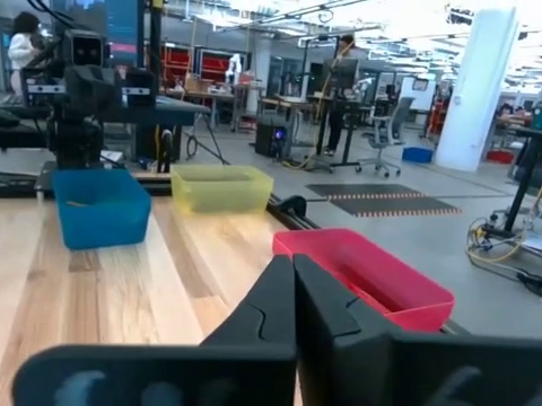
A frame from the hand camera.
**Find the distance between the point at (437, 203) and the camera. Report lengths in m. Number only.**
3.12

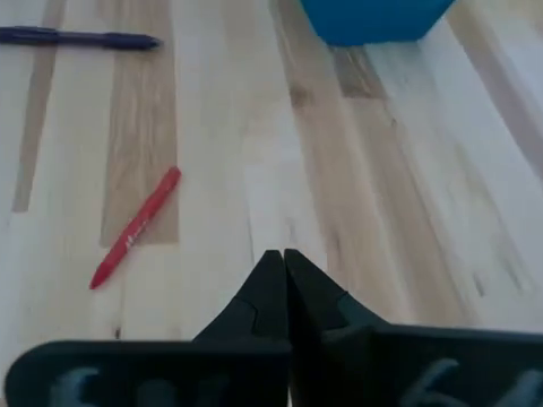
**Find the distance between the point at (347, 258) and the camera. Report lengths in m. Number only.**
0.23

